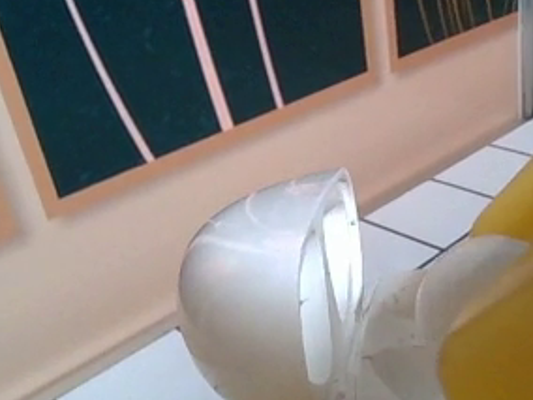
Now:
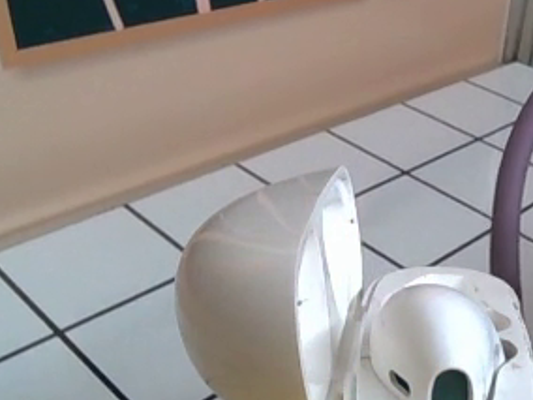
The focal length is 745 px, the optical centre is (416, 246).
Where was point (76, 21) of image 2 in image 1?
[109, 162]
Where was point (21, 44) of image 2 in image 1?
[61, 193]
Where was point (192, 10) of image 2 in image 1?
[216, 130]
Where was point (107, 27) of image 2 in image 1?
[139, 161]
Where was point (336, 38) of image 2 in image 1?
[357, 128]
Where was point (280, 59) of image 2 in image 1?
[306, 158]
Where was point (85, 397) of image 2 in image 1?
out of view
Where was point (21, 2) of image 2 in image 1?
[57, 155]
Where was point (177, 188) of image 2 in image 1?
hidden
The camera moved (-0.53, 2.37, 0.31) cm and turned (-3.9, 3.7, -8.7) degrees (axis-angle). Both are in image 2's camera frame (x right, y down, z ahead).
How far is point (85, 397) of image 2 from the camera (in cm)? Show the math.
In image 1: out of view, so can't triangulate
Depth by eye ~ 39.3 cm
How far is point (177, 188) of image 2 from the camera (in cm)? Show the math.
In image 1: hidden, so can't triangulate
Depth by eye ~ 56.5 cm
